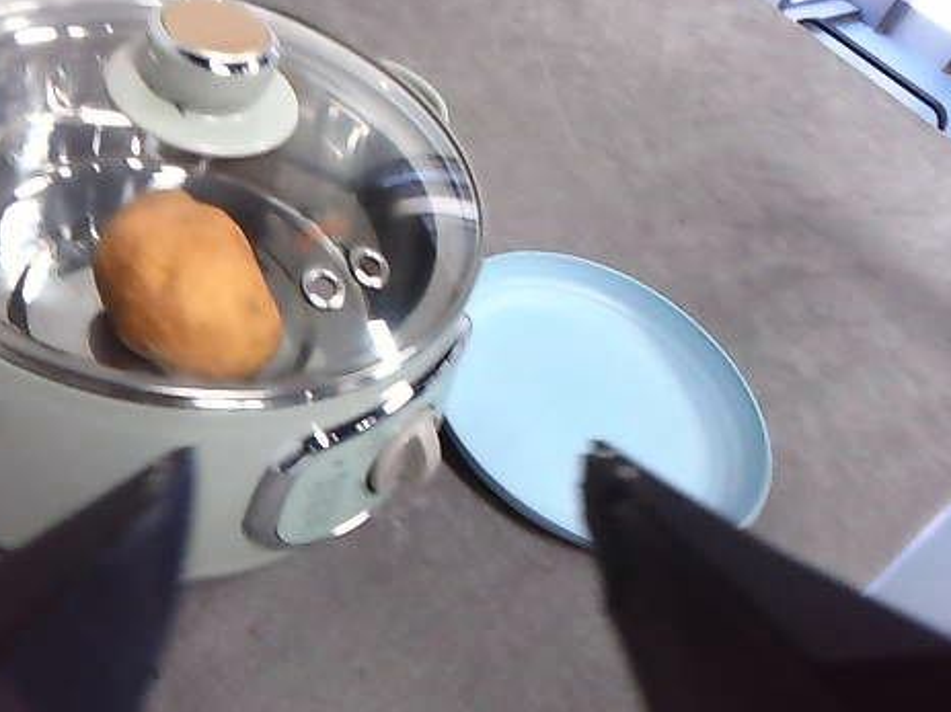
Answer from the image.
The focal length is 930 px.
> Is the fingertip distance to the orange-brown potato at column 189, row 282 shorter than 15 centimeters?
nope
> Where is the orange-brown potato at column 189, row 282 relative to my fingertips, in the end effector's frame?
left by 7.9 centimeters; down by 5.5 centimeters; forward by 23.0 centimeters
